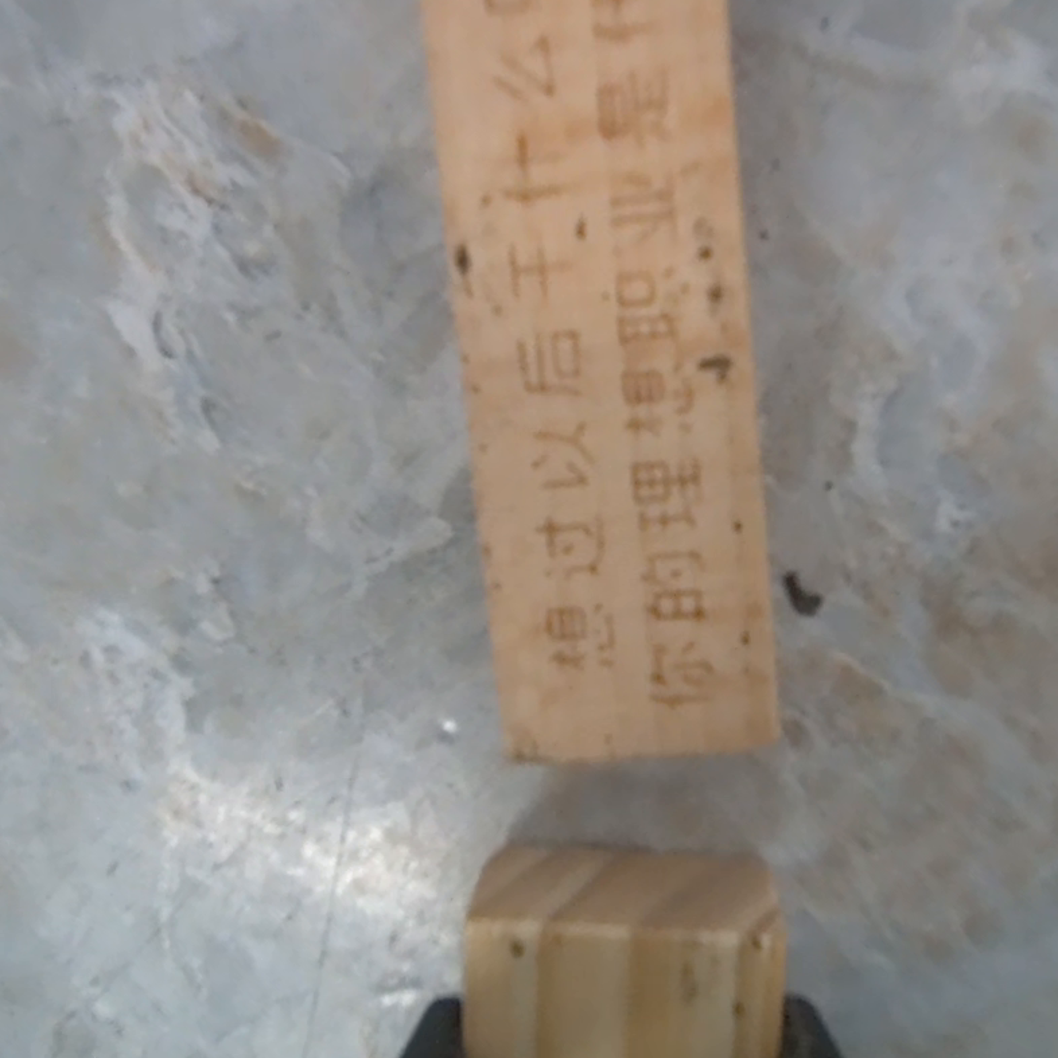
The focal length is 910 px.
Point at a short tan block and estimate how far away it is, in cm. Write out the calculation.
Pixel: (619, 952)
Opposite edges: (465, 1034), (778, 1049)
Apparent size = sqrt((778 - 465)^2 + (1049 - 1034)^2) = 313 px
Real size: about 2.9 cm
Distance = focal length * real size / apparent size = 910 * 2.9 / 313 = 8.4 cm
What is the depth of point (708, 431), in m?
0.076
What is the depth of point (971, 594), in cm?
9.0
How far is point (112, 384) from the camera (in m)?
0.096
